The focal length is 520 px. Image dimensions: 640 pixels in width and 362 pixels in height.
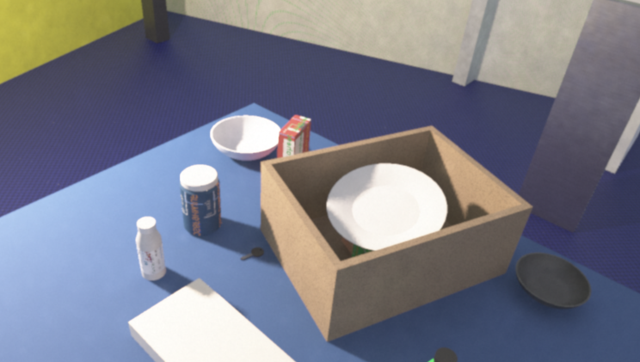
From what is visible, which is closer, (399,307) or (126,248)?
(399,307)

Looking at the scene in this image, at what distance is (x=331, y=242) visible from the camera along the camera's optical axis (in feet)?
3.443

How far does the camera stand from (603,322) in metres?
0.940

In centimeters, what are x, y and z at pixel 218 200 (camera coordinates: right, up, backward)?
(-19.9, -3.9, -101.8)

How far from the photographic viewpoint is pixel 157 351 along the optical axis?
2.567 feet

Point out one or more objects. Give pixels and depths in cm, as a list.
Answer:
- bowl (245, 137): 133.5 cm
- bottle (150, 249): 89.4 cm
- jar (200, 199): 98.0 cm
- plate (385, 205): 98.2 cm

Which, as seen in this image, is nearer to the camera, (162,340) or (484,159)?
(162,340)

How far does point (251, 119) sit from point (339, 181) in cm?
42.1

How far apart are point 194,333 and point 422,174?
20.12 inches

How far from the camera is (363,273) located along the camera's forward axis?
797mm

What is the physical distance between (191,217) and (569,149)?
5.845ft

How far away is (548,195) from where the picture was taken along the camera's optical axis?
2.347 meters

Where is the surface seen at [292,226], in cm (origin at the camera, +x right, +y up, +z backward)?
(-4.8, -7.9, -89.3)

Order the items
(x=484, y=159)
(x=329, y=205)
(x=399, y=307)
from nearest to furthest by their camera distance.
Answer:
(x=399, y=307), (x=329, y=205), (x=484, y=159)

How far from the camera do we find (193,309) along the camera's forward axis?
85.0 centimetres

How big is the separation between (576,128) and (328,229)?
1.522 metres

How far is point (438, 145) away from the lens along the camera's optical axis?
3.621 ft

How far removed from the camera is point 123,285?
925 millimetres
